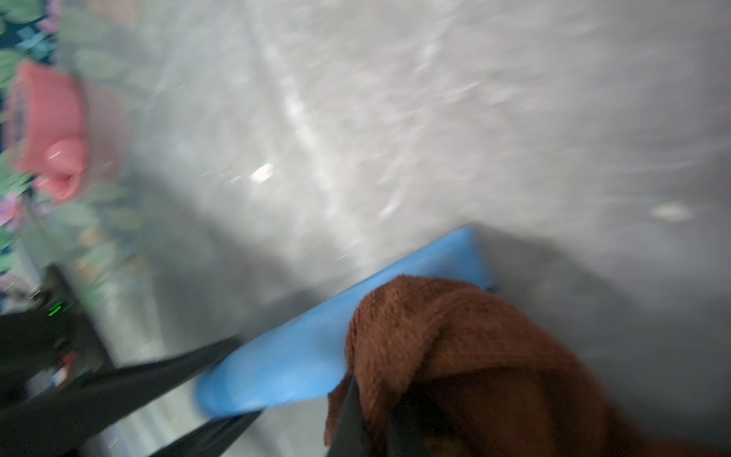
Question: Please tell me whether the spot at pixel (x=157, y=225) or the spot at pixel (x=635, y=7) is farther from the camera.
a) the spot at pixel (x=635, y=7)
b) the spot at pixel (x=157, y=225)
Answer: b)

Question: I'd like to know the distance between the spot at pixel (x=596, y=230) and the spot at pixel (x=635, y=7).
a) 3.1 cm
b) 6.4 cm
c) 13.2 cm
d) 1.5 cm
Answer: b)

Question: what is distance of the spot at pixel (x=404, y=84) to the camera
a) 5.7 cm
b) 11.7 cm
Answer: b)

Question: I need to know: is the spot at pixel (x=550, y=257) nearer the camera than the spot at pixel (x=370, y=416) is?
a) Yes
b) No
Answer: b)

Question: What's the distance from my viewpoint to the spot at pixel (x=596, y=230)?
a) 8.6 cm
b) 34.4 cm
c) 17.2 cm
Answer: a)

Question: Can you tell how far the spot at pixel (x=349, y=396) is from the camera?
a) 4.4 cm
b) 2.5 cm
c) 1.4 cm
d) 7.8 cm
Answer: d)

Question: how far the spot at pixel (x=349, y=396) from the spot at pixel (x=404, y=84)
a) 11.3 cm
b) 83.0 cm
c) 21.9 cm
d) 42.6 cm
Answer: a)

